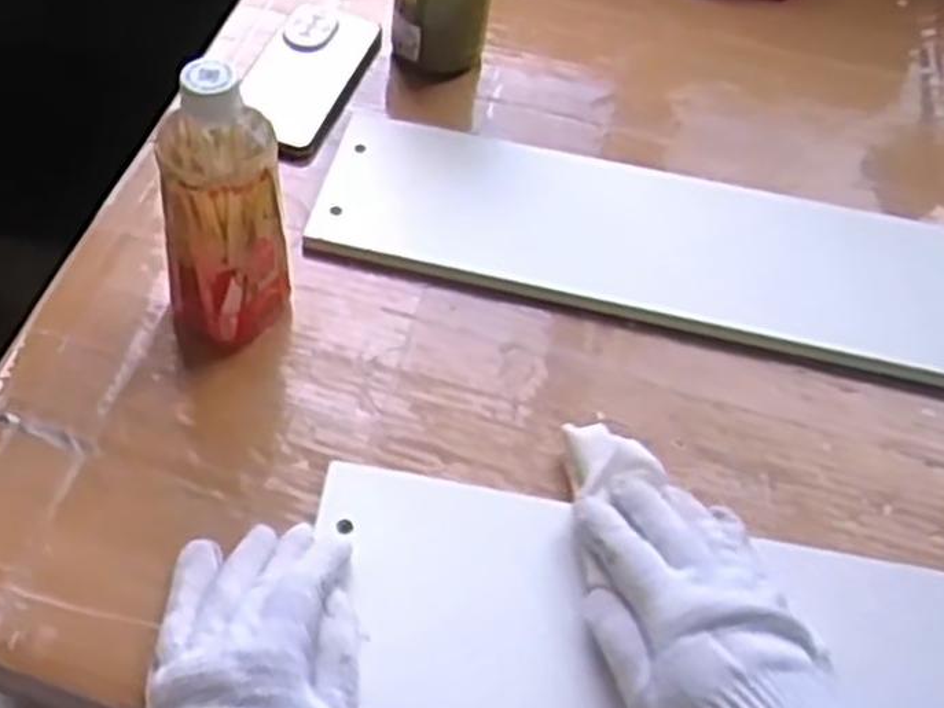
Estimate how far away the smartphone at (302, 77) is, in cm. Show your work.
Edge pixels: (370, 20), (283, 157)
True size parallel to the image plane ≈ 12.6 cm
Size in pixels = √((370 - 283)² + (157 - 20)²) = 162 px
Focal length ≈ 1010 px
Depth = focal length · true size / size in pixels = 1010 · 12.6 / 162 = 78.6 cm
